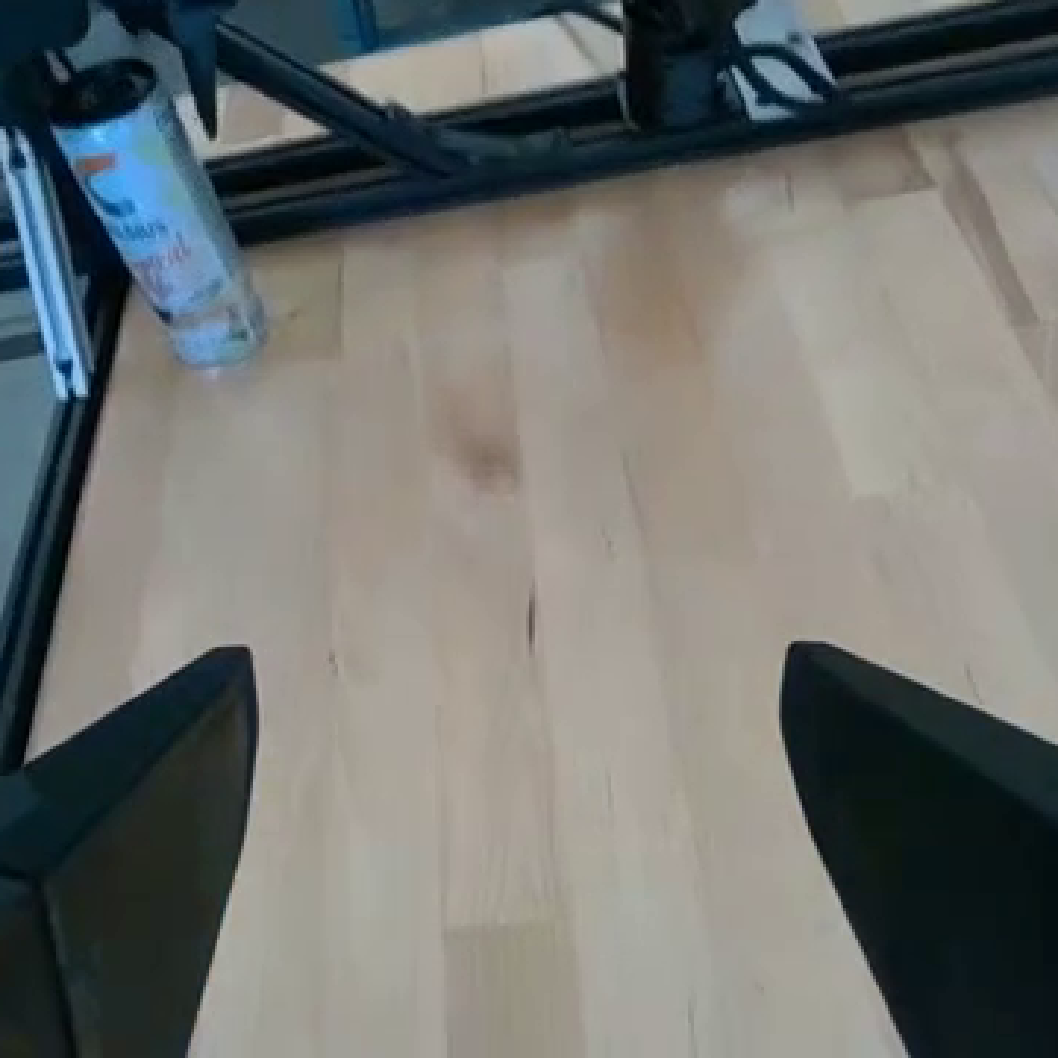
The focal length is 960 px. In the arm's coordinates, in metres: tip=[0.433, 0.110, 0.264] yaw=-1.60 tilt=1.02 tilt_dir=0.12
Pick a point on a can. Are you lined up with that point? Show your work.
Can: at (121, 133)
Going straight down, the gripper lands at: (650, 1050)
Error right in the image ≈ -0.180 m
Error up in the image ≈ 0.349 m
Image right, in the arm's axes = (cos(yaw), sin(yaw)) = (cos(-1.60), sin(-1.60)) = (-0.029, -1.000)
Image up, in the arm's axes = (-sin(yaw), cos(yaw)) = (1.000, -0.029)
Move = error right × image right + error up × image up = -0.180 × (-0.029, -1.000) + 0.349 × (1.000, -0.029) = (0.354, 0.170) m
Target = tip + move = (0.433, 0.110) + (0.354, 0.170) = (0.787, 0.280) m
Length of the move = √(0.354² + 0.170²) = 0.393 m
Lined up (within 0.02 m)? 0.393 ≥ 0.02, so no
